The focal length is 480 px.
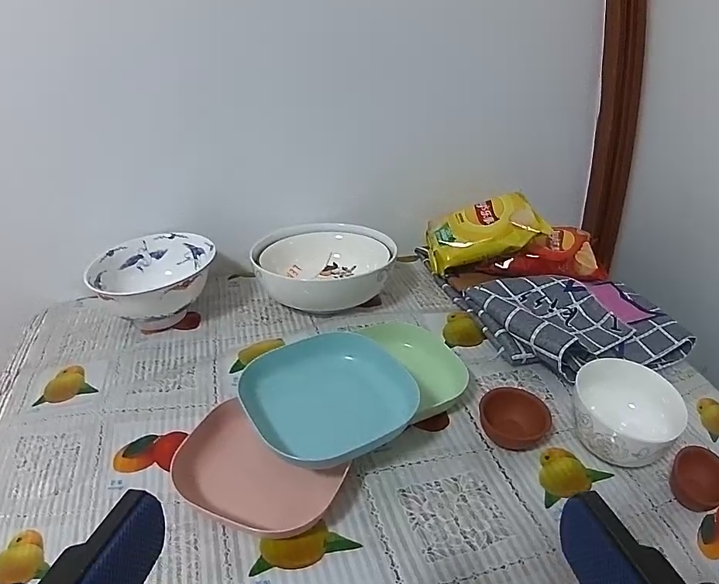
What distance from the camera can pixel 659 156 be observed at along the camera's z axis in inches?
26.85

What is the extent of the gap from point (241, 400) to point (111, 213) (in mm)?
423

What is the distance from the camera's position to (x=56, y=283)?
64.5 cm

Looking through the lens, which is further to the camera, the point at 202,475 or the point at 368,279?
the point at 368,279

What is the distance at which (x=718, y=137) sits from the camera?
55.1 centimetres

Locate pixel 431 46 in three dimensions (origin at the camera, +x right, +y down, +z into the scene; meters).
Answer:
(0.106, -0.377, 0.651)

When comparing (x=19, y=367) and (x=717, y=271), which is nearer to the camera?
(x=19, y=367)

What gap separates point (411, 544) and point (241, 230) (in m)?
0.523

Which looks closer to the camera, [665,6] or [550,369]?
[550,369]

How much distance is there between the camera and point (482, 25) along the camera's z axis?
2.127ft

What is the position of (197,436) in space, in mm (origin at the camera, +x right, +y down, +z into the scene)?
(-145, 125, 390)

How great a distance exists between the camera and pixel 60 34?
0.495 metres

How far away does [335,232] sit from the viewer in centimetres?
71.7

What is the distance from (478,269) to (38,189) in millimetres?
678

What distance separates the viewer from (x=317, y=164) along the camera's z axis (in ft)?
2.268

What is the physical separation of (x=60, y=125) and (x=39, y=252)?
0.199 metres

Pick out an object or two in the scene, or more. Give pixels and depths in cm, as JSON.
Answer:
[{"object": "green plate", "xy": [434, 366], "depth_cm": 51.2}, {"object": "blue plate", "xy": [328, 396], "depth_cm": 41.9}, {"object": "large white bowl", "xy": [321, 265], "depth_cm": 70.7}, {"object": "blue-patterned bowl", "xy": [148, 273], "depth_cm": 64.6}, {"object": "pink plate", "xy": [245, 479], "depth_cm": 37.2}, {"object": "checked cloth", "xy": [581, 321], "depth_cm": 56.3}]

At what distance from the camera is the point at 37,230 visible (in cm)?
60.4
